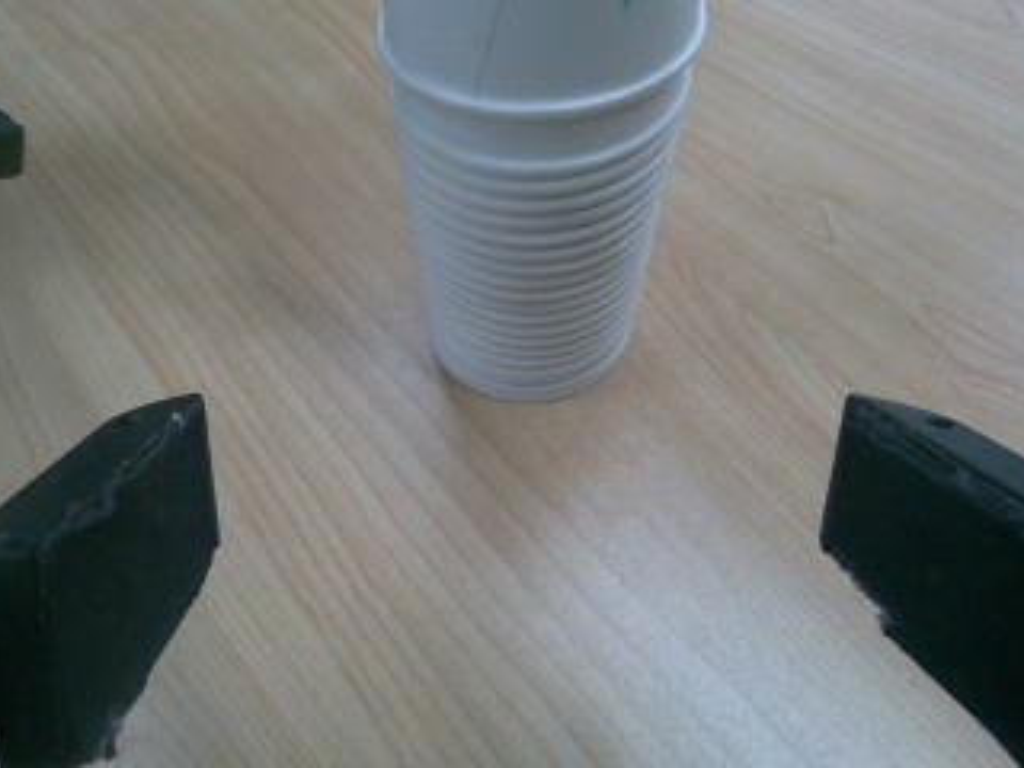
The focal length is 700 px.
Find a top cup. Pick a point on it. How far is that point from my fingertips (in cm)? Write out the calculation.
Where the fingertips would meet: at (511, 423), depth ≈ 11.2 cm
Top cup: at (516, 56), depth ≈ 13.4 cm
Forward = object depth - fingertip depth = 13.4 - 11.2 = 2.2 cm
Right of the fingertips ≈ 0.3 cm
Down from the fingertips ≈ -7.0 cm
Straight-line distance = √(forward² + right² + down²) = √(2.2² + 0.3² + (-7.0)²) = 7.3 cm
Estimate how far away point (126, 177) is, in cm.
31.2
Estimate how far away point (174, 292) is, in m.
0.27
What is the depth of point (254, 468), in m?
0.23
